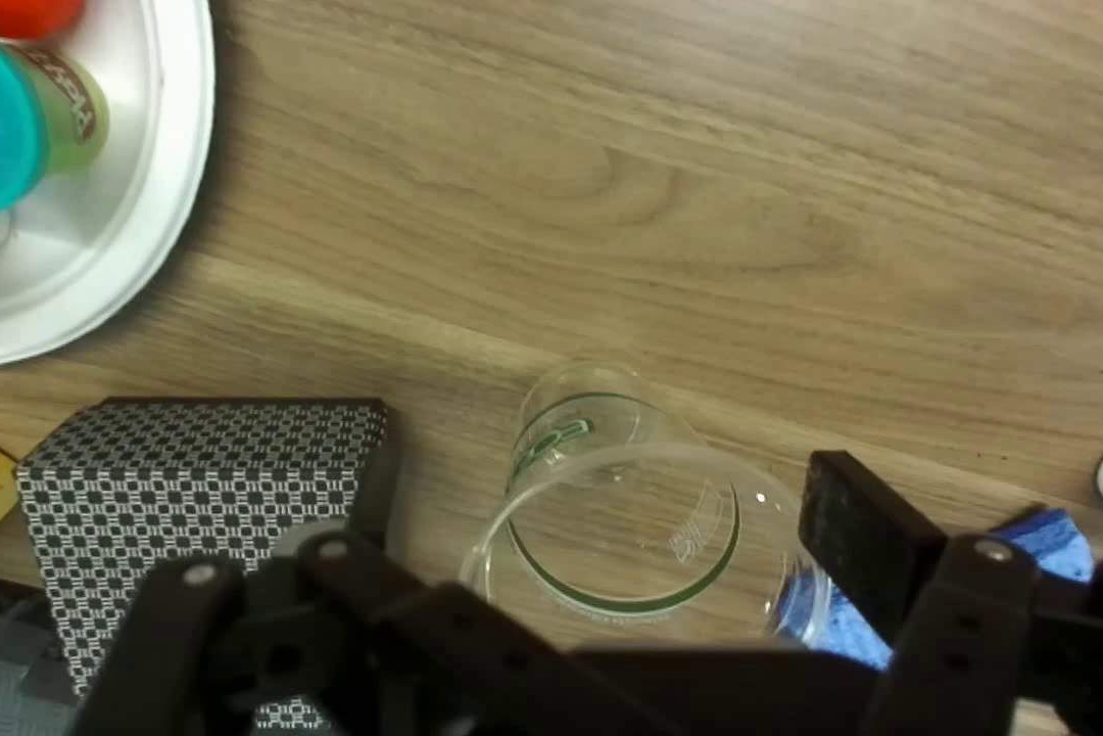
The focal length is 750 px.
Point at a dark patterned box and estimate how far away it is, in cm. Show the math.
Position in the image: (163, 478)
Edge pixels: (42, 571), (383, 403)
Apparent span = sqrt((383 - 42)^2 + (571 - 403)^2) = 380 px
True span ≈ 12.7 cm
Distance = focal length * true span / apparent span = 750 * 12.7 / 380 = 25.1 cm
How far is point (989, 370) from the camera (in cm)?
28.2
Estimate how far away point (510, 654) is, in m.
0.086
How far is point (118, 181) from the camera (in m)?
0.254
